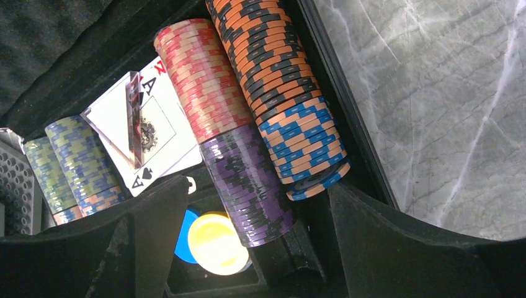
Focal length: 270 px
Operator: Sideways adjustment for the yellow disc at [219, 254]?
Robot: Left 0.030 meters
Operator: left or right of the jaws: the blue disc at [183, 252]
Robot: Left
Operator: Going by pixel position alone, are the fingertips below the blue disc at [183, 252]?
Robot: No
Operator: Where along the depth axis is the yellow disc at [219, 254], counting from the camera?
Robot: About 0.201 meters
